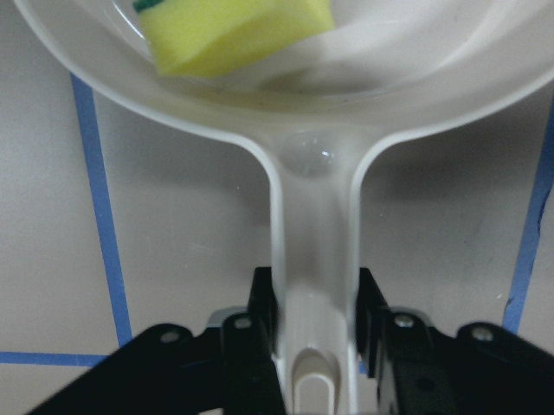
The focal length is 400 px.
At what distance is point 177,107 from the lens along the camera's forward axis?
17.8cm

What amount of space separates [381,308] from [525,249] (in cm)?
14.4

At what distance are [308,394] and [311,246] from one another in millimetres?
54

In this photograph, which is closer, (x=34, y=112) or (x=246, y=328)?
(x=246, y=328)

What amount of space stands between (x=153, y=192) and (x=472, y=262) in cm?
18.2

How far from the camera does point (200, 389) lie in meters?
0.103

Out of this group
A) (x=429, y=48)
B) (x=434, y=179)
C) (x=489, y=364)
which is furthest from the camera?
(x=434, y=179)

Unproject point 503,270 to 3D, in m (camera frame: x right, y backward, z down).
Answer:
(0.124, -0.224, 0.036)

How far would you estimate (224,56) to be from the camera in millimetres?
178

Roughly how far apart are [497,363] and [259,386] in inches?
2.30

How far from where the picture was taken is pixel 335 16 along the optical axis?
18.6cm

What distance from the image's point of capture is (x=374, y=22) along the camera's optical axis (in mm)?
186

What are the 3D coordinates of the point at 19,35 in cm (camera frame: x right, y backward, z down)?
(-13.6, -20.7, -8.9)

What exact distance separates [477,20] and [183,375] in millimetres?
191

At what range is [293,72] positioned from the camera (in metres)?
0.193

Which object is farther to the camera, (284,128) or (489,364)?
(284,128)

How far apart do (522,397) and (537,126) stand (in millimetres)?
159

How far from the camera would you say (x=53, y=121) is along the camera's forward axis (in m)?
0.218

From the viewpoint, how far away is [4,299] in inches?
9.80

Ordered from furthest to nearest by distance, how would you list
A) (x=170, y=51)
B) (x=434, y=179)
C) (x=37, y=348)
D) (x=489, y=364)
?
(x=37, y=348) > (x=434, y=179) > (x=170, y=51) > (x=489, y=364)

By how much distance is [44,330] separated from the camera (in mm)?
256

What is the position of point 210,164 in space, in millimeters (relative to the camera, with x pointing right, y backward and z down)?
(-38, -220, -23)

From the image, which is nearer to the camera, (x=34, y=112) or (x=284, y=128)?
(x=284, y=128)
